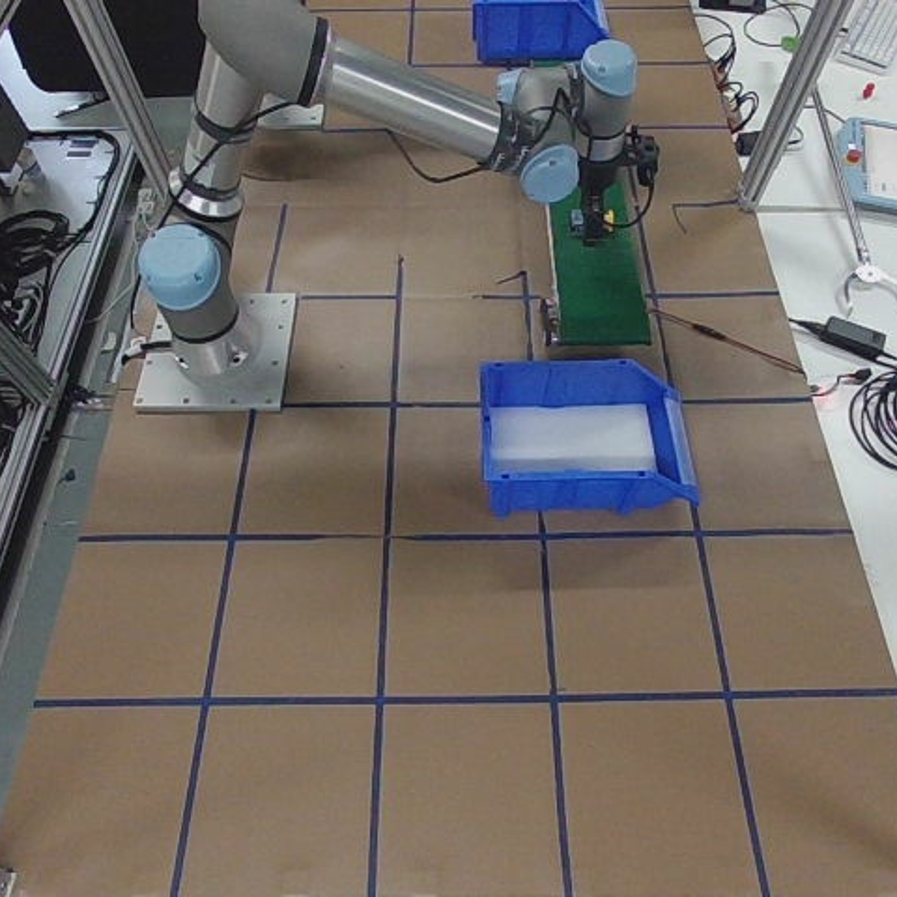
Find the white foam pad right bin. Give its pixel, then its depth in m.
(526, 438), 1.114 m
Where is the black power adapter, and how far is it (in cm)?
(845, 331), 132.7 cm
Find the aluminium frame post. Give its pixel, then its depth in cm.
(819, 38), 109.9 cm
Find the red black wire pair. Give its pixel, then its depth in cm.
(712, 335), 124.6 cm
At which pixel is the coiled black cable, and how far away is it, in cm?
(875, 413), 124.5 cm
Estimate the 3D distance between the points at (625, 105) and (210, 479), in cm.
84.3
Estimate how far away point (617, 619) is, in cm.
99.9
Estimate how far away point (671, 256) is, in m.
1.34
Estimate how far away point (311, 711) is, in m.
0.94
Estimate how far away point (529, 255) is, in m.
1.35
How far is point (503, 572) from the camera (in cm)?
103.5
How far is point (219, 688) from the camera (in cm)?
95.5
